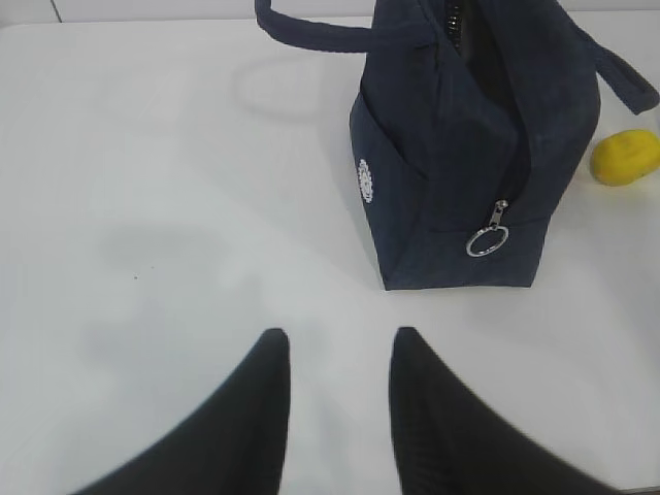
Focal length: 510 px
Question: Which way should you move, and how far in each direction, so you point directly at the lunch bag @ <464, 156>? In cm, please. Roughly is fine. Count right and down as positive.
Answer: +8, +0

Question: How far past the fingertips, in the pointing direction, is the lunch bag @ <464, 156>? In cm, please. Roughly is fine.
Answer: 21

